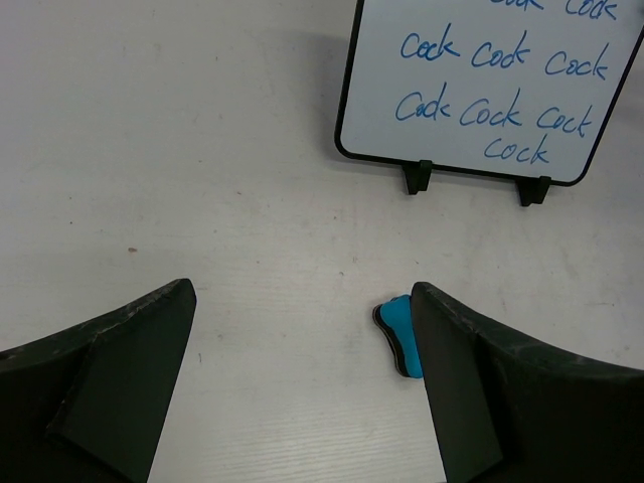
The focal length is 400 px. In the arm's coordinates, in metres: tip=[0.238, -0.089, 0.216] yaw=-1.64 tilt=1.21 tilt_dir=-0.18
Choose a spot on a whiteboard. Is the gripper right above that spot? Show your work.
Whiteboard: at (501, 88)
Going straight down, the gripper lands at: (242, 334)
Offset right in the image: about 0.229 m
Offset up in the image: about 0.236 m
Image right, in the arm's axes = (cos(yaw), sin(yaw)) = (cos(-1.64), sin(-1.64)) = (-0.069, -0.998)
Image up, in the arm's axes = (-sin(yaw), cos(yaw)) = (0.998, -0.069)
Move = offset right * image right + offset up * image up = 0.229 * (-0.069, -0.998) + 0.236 * (0.998, -0.069) = (0.220, -0.245) m
Target = tip + move = (0.238, -0.089) + (0.220, -0.245) = (0.458, -0.334) m
Length of the move = sqrt(0.220^2 + (-0.245)^2) = 0.329 m
Lined up (within 0.02 m)? 0.329 >= 0.02, so no
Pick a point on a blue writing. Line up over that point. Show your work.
Blue writing: at (506, 60)
Going straight down, the gripper lands at: (242, 334)
Offset right in the image: about 0.225 m
Offset up in the image: about 0.254 m
Image right, in the arm's axes = (cos(yaw), sin(yaw)) = (cos(-1.64), sin(-1.64)) = (-0.069, -0.998)
Image up, in the arm's axes = (-sin(yaw), cos(yaw)) = (0.998, -0.069)
Move = offset right * image right + offset up * image up = 0.225 * (-0.069, -0.998) + 0.254 * (0.998, -0.069) = (0.238, -0.242) m
Target = tip + move = (0.238, -0.089) + (0.238, -0.242) = (0.476, -0.331) m
Length of the move = sqrt(0.238^2 + (-0.242)^2) = 0.339 m
Lined up already (within 0.02 m)? 0.339 >= 0.02, so no
